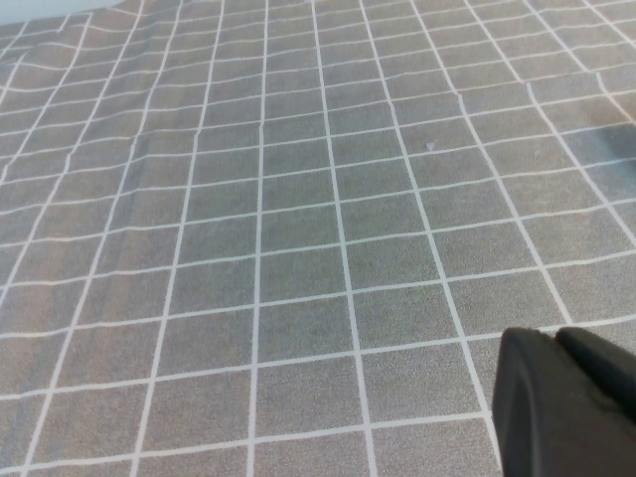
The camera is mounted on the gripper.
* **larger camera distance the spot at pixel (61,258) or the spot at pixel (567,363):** spot at pixel (61,258)
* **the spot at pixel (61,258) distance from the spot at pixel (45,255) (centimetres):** 1.3
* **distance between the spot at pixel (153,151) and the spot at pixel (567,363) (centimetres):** 43.0
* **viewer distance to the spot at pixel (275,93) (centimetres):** 53.2
